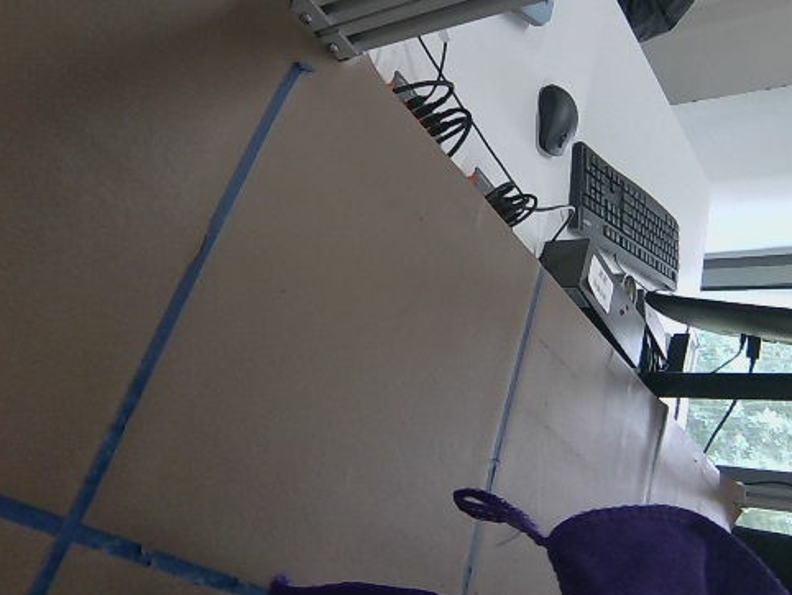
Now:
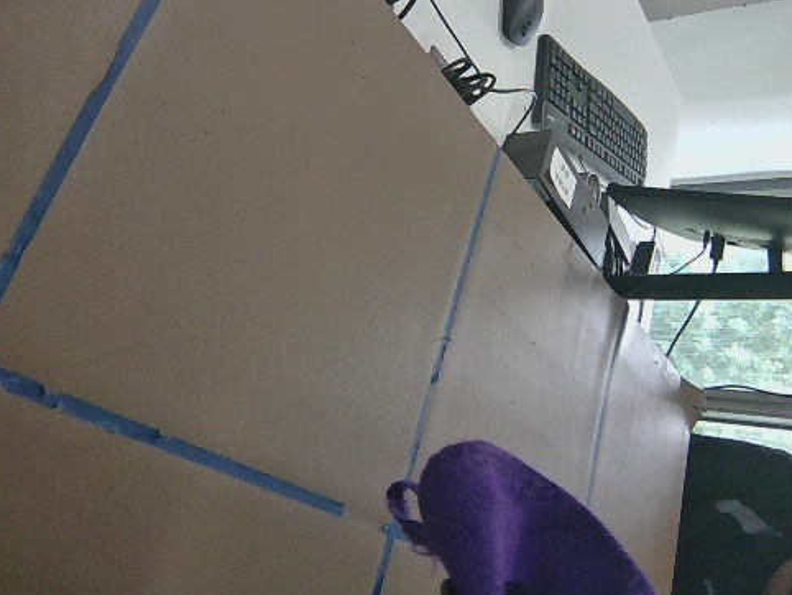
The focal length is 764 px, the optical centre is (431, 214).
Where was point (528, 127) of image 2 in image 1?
[566, 235]
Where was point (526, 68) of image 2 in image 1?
[562, 176]
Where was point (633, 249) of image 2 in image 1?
[668, 341]
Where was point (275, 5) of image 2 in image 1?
[342, 163]
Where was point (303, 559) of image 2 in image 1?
out of view
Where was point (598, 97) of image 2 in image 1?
[631, 197]
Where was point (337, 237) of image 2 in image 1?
[396, 373]
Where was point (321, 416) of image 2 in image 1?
[381, 550]
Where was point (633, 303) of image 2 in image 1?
[670, 401]
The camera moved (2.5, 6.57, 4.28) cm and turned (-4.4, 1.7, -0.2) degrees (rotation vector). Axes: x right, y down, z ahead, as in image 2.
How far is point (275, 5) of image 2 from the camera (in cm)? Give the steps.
Match in image 1: (342, 163)
Lens distortion: small
Corrected for the turn = (342, 163) rotated by (4.4, -1.7, 0.2) degrees = (318, 103)
Shift in y = 103 − 5 = 98 px
Pixels from centre = 103 − 214 = -111 px
Depth = (focal length × move down − pixels from centre × move ahead) ÷ shift = (764 × 6.57 − (-111) × 4.28) ÷ 98 = (5019.48 − (-475.08)) ÷ 98 = 5494.56 ÷ 98 = 56.1 cm
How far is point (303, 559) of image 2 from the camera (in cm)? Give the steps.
Match in image 1: out of view, so can't triangulate
Depth by eye ≈ 56.1 cm
